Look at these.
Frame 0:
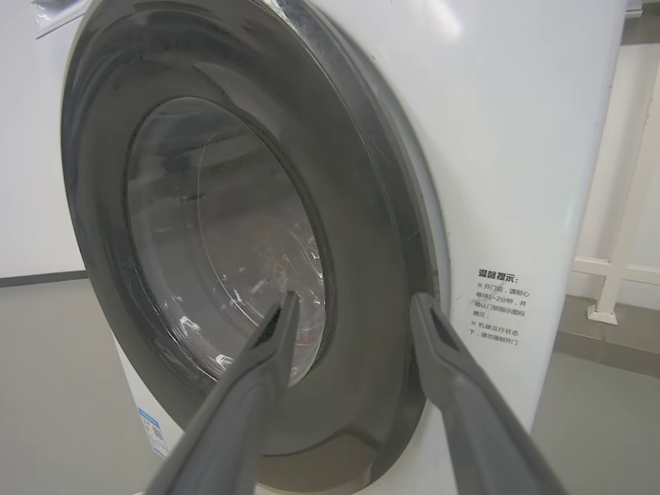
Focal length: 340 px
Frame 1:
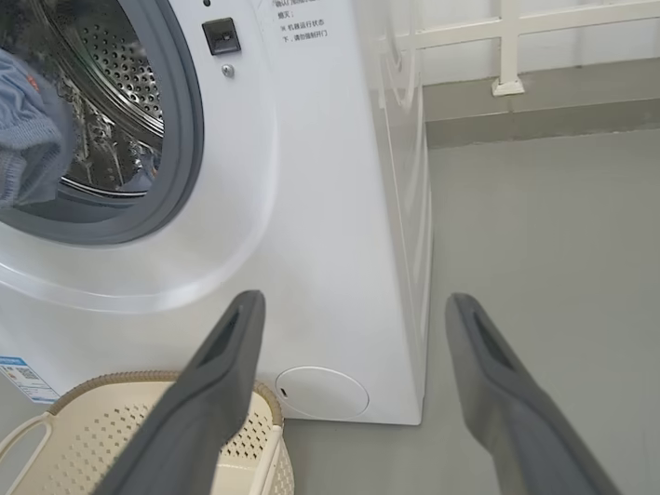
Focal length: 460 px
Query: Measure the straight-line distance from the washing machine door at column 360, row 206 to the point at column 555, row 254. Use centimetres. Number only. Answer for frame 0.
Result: 9.9
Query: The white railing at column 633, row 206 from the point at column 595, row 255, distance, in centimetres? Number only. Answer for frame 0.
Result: 15.0
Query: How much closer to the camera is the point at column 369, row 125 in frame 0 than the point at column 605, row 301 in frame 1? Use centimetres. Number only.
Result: 45.3
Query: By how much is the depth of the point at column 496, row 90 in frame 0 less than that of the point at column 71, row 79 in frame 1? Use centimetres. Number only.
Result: 48.7
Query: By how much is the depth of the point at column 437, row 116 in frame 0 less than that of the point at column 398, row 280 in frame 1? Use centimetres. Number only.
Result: 21.1
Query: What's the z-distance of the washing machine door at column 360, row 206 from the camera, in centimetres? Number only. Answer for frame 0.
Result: 16.5
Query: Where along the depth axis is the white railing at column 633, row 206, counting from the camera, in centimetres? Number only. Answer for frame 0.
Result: 74.7
